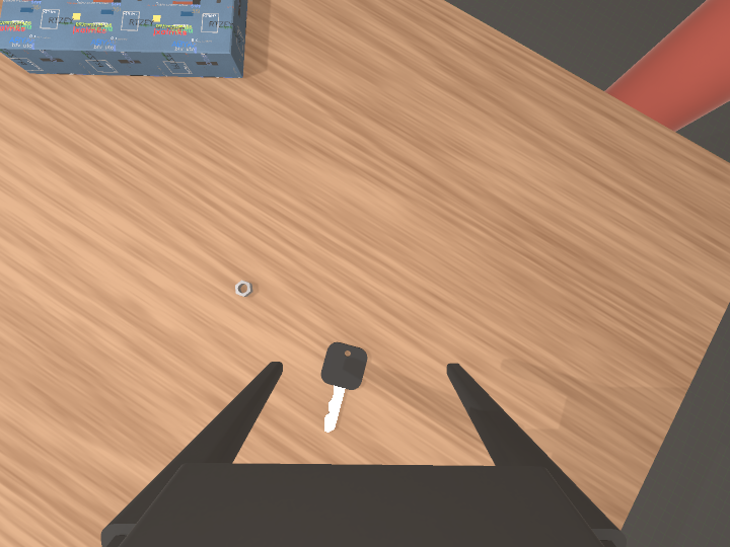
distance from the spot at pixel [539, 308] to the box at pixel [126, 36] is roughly 33.2 cm
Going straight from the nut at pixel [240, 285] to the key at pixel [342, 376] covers 9.0 cm.
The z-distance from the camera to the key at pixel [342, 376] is 20.0 cm.
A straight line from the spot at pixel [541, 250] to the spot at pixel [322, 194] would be 15.9 cm long.
